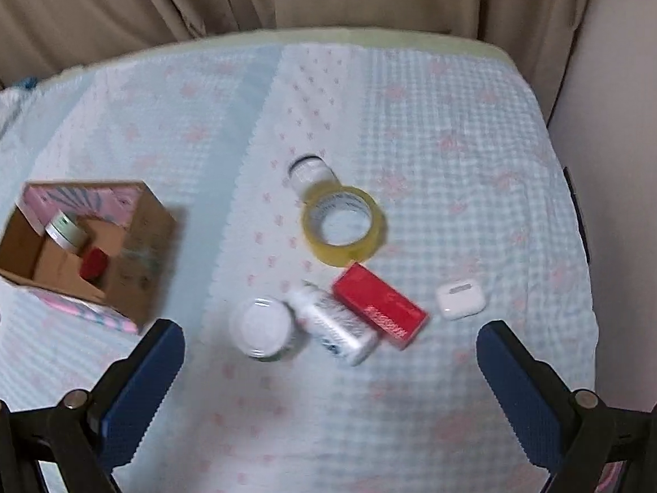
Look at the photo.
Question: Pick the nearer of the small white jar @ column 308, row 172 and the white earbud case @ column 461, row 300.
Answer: the white earbud case

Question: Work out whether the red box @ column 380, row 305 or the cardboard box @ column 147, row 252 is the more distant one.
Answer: the cardboard box

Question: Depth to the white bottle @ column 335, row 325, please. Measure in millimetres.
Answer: 340 millimetres

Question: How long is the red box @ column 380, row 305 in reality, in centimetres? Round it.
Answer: 10 centimetres

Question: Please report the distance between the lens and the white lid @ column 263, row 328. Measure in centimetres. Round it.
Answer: 34 centimetres

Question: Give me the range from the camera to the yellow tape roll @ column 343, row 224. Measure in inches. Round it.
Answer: 17 inches

